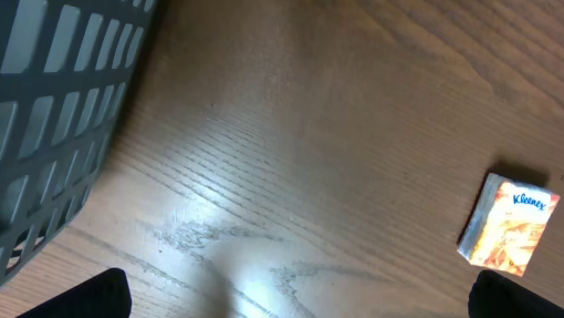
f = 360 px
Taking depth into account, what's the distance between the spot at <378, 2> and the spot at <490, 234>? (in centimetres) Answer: Roughly 20.2 centimetres.
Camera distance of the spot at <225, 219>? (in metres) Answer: 0.308 metres or so.
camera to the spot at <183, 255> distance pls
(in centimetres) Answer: Approximately 31.5 centimetres.
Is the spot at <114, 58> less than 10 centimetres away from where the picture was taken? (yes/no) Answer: no
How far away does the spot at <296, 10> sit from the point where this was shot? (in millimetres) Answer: About 271 millimetres from the camera.
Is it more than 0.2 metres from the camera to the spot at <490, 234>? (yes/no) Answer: yes
